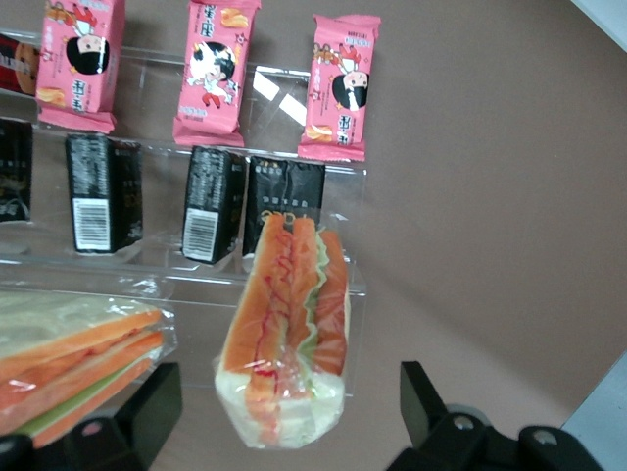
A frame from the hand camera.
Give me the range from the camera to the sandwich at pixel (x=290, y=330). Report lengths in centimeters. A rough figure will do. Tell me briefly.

It's roughly 15 cm from the lens.

